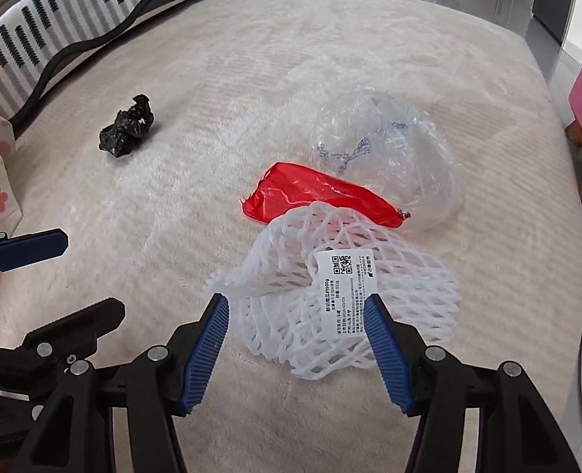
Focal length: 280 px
Quick one: the crumpled black bag at [127, 126] or the red plastic bag at [296, 191], which is farther out from the camera?
crumpled black bag

Tell me the distance from the camera to the cream shaggy rug at [114, 210]. In m, please. Just the number.
0.298

So how far away from us is the surface at [313, 234] in this picture? In m, please. Just the number.
0.188

For this image, determine the depth of the surface at [159, 121]. In m, please. Just the number.
0.379

which of the surface at [213, 421] and the surface at [490, 234] does the camera see from farther away
surface at [490, 234]

Compute the depth of the surface at [369, 124] in camera coordinates. In m, please. Just the number.
0.262

Is the surface at [228, 464] further away from the camera than the surface at [156, 105]? Write 1 for yes and 0 for no.
0

I'm wondering how far the surface at [369, 124] is from the cream shaggy rug at [114, 210]. In m, please. Just the number.
0.313

